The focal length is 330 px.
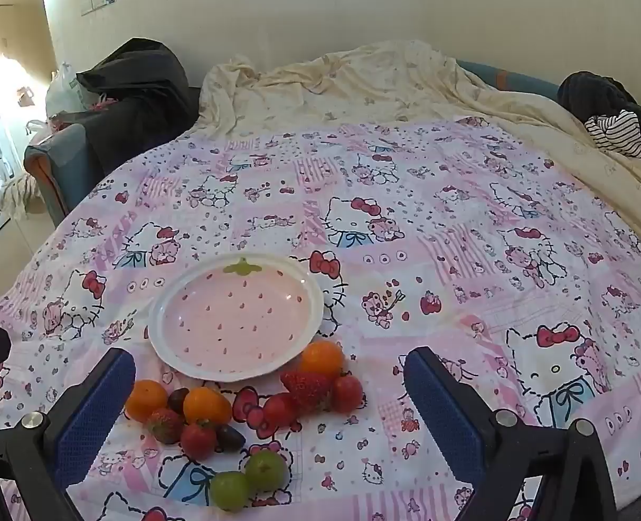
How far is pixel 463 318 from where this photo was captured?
33.0 cm

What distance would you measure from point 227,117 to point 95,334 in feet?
3.628

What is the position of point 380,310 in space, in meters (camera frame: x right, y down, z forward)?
(0.069, 0.057, 0.365)

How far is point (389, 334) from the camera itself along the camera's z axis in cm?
33.5

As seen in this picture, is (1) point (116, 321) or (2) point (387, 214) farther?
(2) point (387, 214)

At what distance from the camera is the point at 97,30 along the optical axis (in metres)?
1.072

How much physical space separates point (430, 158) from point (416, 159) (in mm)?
33

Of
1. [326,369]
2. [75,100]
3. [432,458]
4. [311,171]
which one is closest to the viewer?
[432,458]

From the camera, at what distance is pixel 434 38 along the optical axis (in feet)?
4.423

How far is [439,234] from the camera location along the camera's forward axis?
0.440 meters

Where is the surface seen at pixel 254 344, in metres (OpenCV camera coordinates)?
(-0.070, 0.092, 0.341)

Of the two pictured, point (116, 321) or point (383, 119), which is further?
point (383, 119)

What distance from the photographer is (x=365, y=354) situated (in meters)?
0.309

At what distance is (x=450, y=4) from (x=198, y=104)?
1329 millimetres

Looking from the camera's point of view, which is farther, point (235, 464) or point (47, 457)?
point (235, 464)

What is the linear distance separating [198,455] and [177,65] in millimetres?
1452

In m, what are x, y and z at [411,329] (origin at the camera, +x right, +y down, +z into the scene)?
(0.099, 0.073, 0.339)

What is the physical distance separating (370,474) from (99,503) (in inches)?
8.36

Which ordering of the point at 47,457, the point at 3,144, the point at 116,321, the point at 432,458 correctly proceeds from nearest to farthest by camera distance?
1. the point at 47,457
2. the point at 432,458
3. the point at 116,321
4. the point at 3,144

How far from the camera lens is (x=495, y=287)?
0.353 metres

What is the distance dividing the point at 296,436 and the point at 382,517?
10.3 cm

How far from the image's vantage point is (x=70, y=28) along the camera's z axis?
100.5 centimetres

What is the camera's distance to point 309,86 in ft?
4.317
